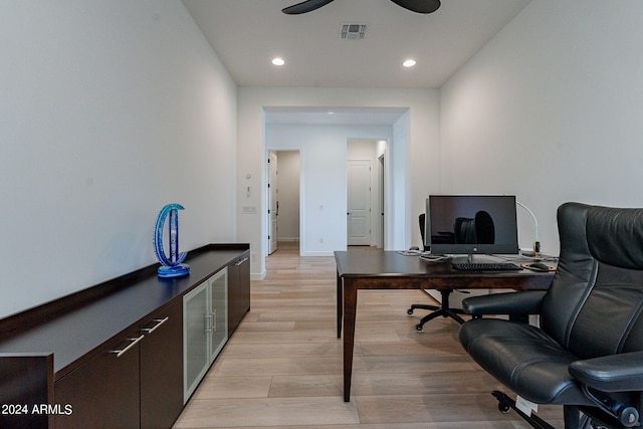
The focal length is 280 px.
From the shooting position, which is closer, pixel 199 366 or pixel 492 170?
pixel 199 366

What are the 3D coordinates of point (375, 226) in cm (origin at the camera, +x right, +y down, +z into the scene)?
(147, 33, 763)

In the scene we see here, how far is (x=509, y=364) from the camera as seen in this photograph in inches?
45.7

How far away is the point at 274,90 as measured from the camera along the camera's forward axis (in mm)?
3994

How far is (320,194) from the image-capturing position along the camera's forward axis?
241 inches

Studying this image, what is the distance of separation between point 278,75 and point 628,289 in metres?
3.79

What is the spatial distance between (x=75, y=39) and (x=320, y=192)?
496 centimetres

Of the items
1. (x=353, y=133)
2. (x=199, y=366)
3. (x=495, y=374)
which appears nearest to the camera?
(x=495, y=374)

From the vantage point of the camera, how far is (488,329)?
1.44m

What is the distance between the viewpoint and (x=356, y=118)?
556cm

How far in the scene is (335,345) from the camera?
2.31 metres

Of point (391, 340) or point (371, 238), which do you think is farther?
point (371, 238)

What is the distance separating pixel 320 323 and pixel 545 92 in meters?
2.75

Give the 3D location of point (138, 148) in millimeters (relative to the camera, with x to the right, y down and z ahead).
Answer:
(-1168, -422, 1773)

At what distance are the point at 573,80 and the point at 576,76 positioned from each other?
0.03 metres

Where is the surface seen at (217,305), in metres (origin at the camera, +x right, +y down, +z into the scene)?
(-0.76, 0.67, 2.04)

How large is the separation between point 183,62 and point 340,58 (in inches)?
67.6

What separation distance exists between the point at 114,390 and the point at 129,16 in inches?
79.0

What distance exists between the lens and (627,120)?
1613mm

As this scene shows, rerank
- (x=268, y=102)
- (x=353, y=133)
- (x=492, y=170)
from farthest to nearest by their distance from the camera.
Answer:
(x=353, y=133) → (x=268, y=102) → (x=492, y=170)

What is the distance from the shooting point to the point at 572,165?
1.98 m

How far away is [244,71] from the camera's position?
3.57 m

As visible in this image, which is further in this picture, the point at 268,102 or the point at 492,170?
the point at 268,102
